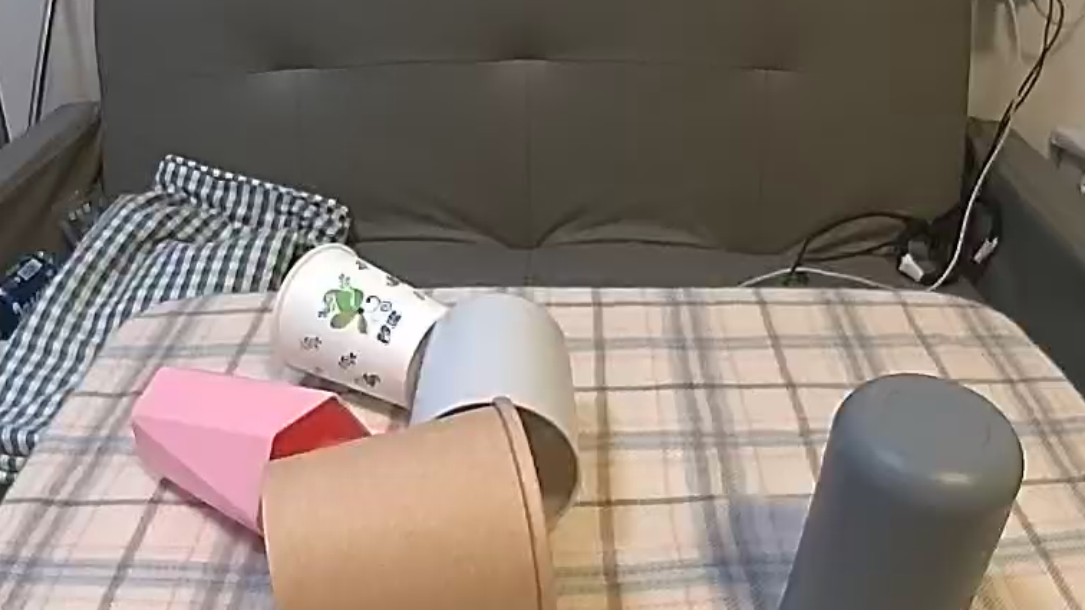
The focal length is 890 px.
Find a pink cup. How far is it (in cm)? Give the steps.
Position in the image: (227, 438)
Edges: (204, 503), (269, 382)
Size in the image = √((269 − 204)² + (503 − 382)²) = 137 px
Physical size ≈ 5.7 cm
Distance from the camera = focal length × physical size ÷ size in the image = 890 × 5.7 ÷ 137 = 37.0 cm
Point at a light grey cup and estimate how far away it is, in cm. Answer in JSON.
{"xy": [495, 372], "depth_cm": 34.9}
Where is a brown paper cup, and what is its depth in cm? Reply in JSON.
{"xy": [414, 536], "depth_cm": 27.2}
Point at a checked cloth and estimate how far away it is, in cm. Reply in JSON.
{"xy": [177, 263], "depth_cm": 93.9}
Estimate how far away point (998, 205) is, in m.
0.923
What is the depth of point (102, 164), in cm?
115.9
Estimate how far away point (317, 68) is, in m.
1.055
